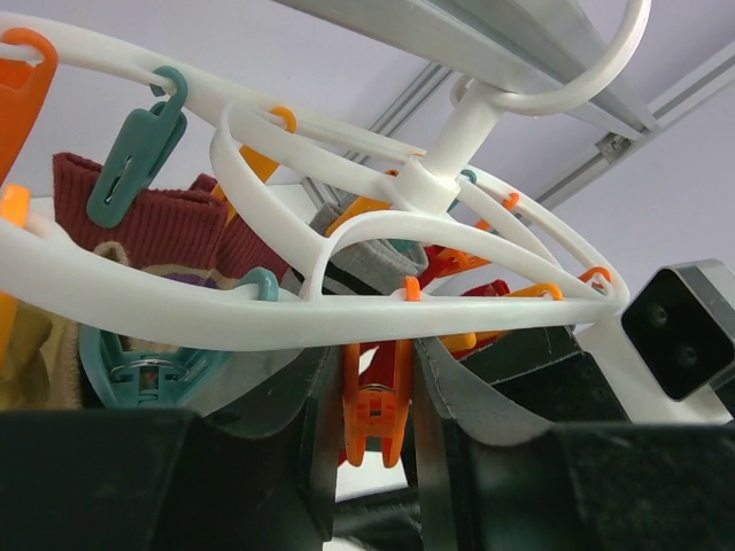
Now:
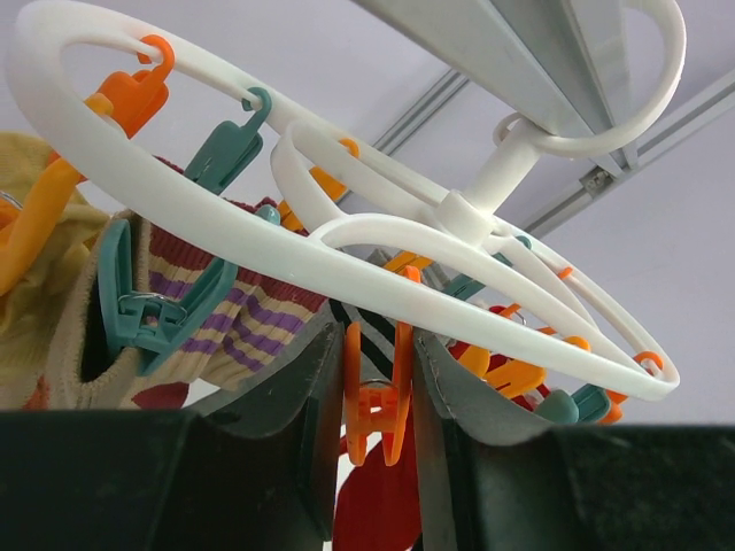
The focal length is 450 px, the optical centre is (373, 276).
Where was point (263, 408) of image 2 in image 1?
on the gripper
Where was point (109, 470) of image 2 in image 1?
on the gripper
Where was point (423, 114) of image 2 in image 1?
[433, 81]
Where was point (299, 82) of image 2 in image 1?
[299, 51]
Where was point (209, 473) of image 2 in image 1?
on the gripper
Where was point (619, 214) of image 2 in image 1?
[637, 180]
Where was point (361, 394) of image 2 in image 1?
moved
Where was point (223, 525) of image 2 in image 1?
on the gripper
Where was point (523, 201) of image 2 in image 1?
[536, 169]
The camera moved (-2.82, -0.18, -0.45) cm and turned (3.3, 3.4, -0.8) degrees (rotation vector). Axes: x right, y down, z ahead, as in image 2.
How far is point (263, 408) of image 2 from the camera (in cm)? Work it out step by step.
Same point in image 1: it moves with the camera, so can't triangulate
Depth ≈ 7.9 cm
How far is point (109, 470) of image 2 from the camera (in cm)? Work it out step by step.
Same point in image 1: it moves with the camera, so can't triangulate
Depth ≈ 3.2 cm
